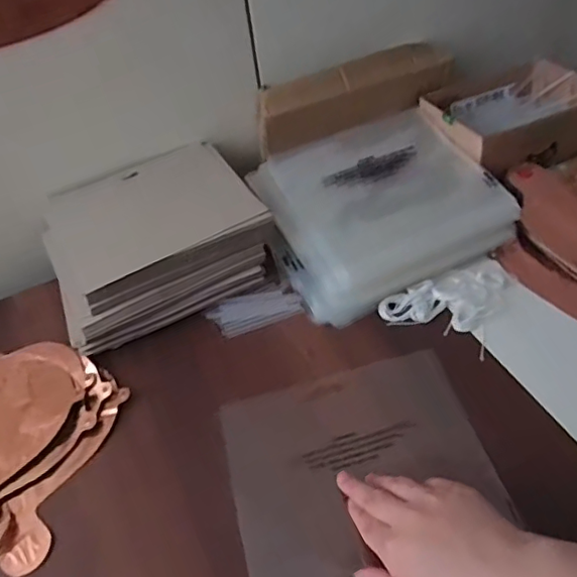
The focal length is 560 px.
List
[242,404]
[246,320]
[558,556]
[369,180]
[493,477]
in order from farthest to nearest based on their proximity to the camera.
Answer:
[369,180] > [246,320] > [242,404] > [493,477] > [558,556]

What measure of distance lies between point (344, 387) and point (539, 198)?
0.992 feet

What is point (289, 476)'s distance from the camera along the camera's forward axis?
448 mm

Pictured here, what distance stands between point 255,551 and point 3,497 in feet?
0.698

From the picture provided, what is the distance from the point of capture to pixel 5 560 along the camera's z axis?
42.7 centimetres

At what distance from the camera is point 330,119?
2.155 ft

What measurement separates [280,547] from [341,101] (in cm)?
47.3

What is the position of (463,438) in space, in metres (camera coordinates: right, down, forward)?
(0.141, 0.120, 0.453)

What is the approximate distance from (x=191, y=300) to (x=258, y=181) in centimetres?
16.7

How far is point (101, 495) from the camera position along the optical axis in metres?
0.449

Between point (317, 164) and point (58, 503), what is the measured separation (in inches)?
16.76

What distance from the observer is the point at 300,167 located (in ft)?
2.097

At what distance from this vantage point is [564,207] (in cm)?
59.1

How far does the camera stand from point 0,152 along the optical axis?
0.643 meters

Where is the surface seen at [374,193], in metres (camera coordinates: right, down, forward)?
(0.094, -0.104, 0.617)

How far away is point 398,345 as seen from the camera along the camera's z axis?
51.7 cm

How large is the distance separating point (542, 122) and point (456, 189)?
0.450ft

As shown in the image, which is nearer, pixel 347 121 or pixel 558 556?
pixel 558 556

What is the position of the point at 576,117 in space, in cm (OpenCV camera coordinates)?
(32.1, -19.0, 62.8)

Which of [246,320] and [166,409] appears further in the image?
[246,320]

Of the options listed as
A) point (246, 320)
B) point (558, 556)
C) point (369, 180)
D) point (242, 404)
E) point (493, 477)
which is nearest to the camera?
point (558, 556)

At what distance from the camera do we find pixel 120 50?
670 millimetres

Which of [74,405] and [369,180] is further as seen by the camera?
[369,180]
